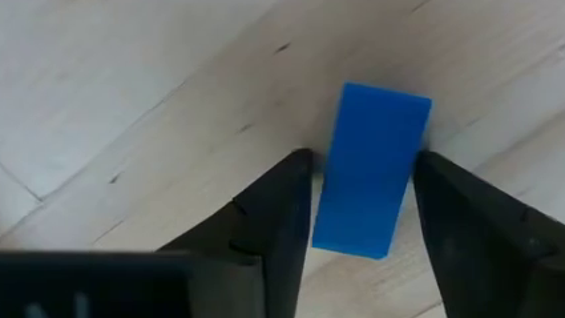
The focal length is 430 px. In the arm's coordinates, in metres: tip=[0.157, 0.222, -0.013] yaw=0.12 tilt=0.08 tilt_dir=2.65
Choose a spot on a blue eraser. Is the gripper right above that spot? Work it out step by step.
Blue eraser: pixel (372, 170)
Spot straight below the gripper: (366, 172)
Error right in the image ≈ 0.001 m
Error up in the image ≈ 0.006 m
Image right, in the arm's axes = (cos(yaw), sin(yaw)) = (cos(0.12), sin(0.12)) = (0.993, 0.120)
Image up, in the arm's axes = (-sin(yaw), cos(yaw)) = (-0.120, 0.993)
Move = error right · image right + error up · image up = 0.001 · (0.993, 0.120) + 0.006 · (-0.120, 0.993) = (0.000, 0.006) m
New position = tip + move = (0.157, 0.222) + (0.000, 0.006) = (0.157, 0.228) m
Distance to move = √(0.000² + 0.006²) = 0.006 m
Lined up (within 0.02 m)? 0.006 < 0.02, so yes
